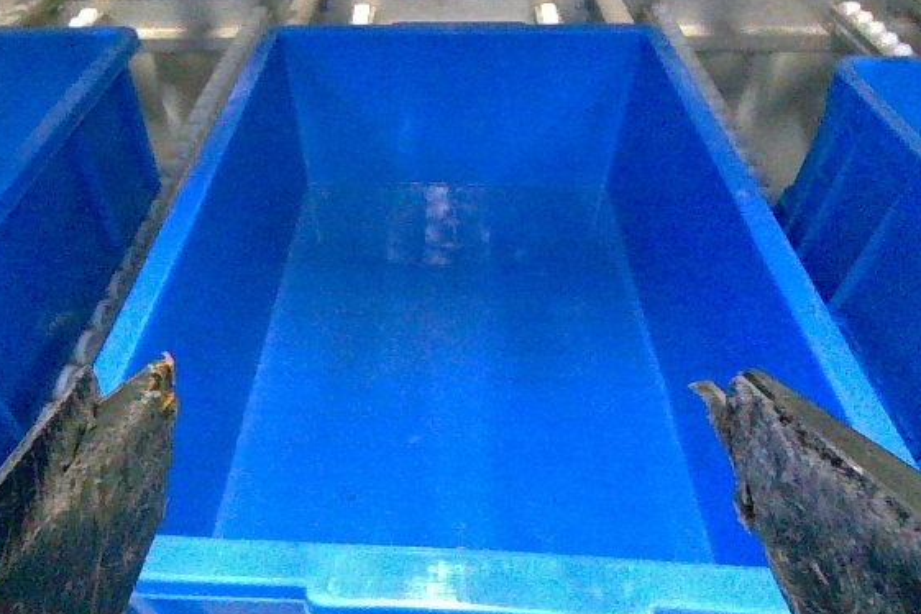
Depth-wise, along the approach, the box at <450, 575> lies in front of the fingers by 6.3 cm.
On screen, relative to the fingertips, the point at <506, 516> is lower.
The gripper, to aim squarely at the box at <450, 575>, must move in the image down.
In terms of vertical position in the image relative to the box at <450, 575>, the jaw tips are further up.
